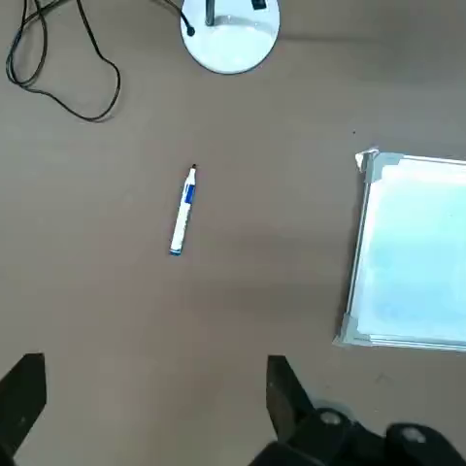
Per the wrist feed, pointing the jaws at the marker located at (183, 211) needs a move up.
Seen from the wrist camera, the marker located at (183, 211) is offset from the fingertips by 0.4 inches right.
